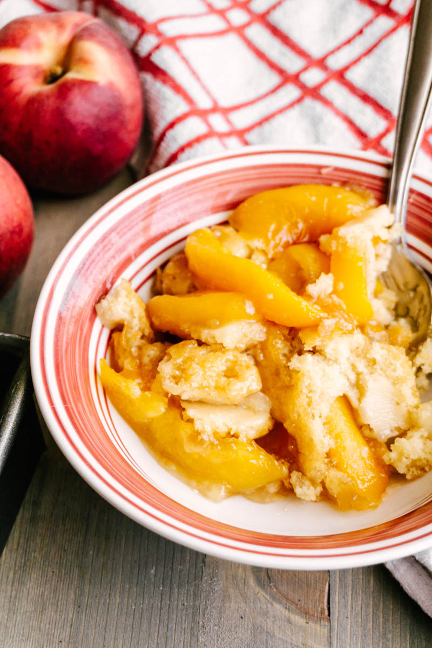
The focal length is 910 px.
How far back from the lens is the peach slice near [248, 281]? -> Around 33.4 centimeters
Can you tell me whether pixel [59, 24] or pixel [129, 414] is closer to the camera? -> Pixel [129, 414]
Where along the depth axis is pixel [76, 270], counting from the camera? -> Around 33.8 centimeters
